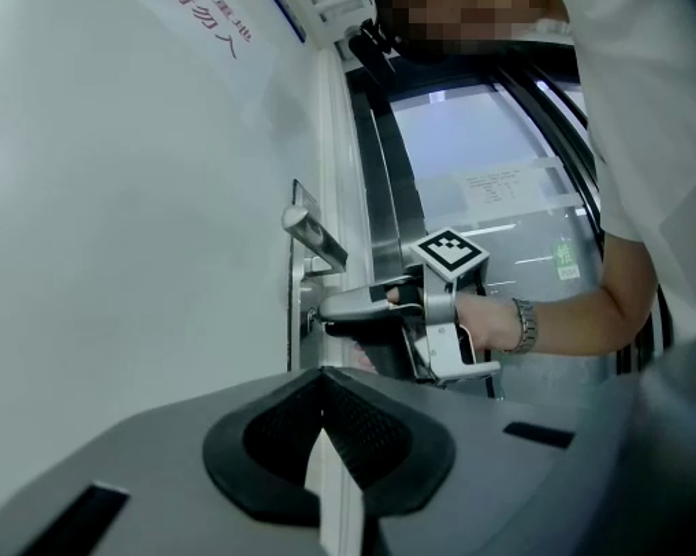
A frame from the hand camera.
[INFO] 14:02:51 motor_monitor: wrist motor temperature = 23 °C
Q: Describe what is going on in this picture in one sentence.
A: A person wearing a metal watch holds a gripper device with a square black-and-white marker on it up to a white door, seen from a camera above another gripper's dark jaws.
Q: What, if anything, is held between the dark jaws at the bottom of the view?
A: Nothing that can be seen
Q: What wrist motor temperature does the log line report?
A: The log line reports a wrist motor temperature of 23 °C.
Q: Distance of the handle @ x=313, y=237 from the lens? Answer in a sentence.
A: From the look of it, the handle @ x=313, y=237 is 17.0 cm from the camera.
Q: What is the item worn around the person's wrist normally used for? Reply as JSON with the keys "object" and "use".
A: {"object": "wristwatch", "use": "telling the time"}
